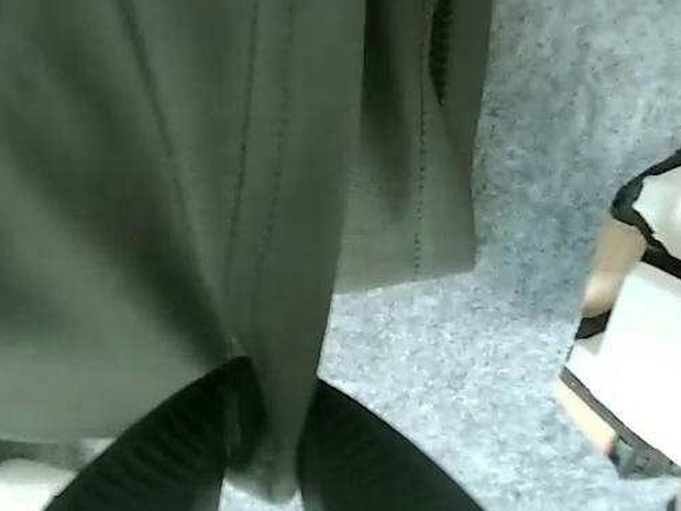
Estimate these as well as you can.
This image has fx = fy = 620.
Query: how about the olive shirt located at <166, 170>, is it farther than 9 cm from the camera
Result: Yes
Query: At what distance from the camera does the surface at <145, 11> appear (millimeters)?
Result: From where the picture was taken, the surface at <145, 11> is about 123 mm away.
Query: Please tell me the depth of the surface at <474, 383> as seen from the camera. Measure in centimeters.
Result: The depth of the surface at <474, 383> is 20.5 cm.
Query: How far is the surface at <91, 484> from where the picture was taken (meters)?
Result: The depth of the surface at <91, 484> is 0.090 m.
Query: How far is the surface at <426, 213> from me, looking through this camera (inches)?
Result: Seen from the camera, the surface at <426, 213> lies at a depth of 6.2 in.
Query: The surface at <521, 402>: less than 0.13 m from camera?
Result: No
